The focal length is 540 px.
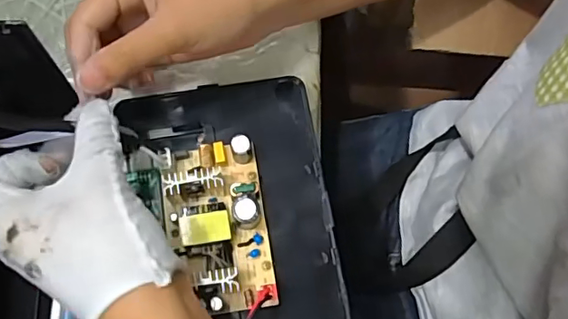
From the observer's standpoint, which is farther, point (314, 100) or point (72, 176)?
point (314, 100)

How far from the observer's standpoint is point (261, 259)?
1.050 ft

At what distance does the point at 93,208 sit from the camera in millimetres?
239

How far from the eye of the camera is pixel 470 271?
1.380ft

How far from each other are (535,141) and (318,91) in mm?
142

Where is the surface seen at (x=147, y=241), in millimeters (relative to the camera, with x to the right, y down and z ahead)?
(-61, 37, 238)

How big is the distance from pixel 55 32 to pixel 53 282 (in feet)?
0.691

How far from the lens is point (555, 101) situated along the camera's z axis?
11.49 inches

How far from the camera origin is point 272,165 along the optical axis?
35.1 centimetres

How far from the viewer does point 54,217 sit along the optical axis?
9.36 inches

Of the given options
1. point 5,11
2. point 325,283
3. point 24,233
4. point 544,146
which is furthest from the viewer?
point 5,11

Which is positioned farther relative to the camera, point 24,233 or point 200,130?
point 200,130

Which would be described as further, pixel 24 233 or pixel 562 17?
pixel 562 17

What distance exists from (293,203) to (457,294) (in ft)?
0.548

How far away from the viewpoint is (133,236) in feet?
0.771

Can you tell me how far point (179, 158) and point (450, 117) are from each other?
29.4cm

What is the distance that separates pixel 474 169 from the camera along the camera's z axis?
0.366 metres

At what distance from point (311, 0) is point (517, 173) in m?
0.161

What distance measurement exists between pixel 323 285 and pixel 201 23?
0.170 m

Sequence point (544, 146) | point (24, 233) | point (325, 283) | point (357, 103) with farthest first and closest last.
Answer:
point (357, 103) > point (325, 283) > point (544, 146) > point (24, 233)

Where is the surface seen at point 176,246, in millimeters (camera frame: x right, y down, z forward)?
(-64, 52, 317)

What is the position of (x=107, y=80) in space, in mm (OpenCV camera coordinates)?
(-93, -42, 277)

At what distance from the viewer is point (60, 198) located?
245mm
